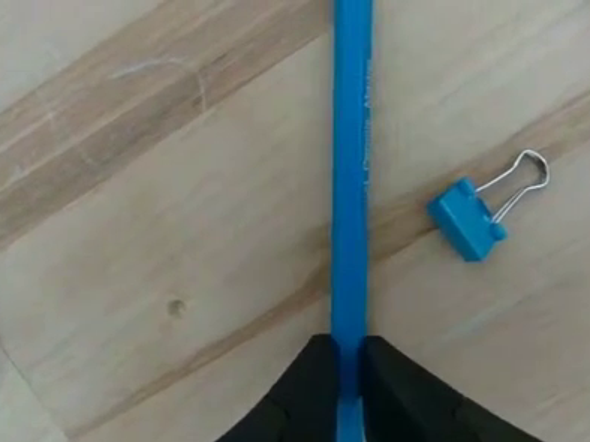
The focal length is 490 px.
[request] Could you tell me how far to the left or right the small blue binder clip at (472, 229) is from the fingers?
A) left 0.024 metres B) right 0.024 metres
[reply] B)
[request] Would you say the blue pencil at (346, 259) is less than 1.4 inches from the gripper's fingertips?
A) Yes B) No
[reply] A)
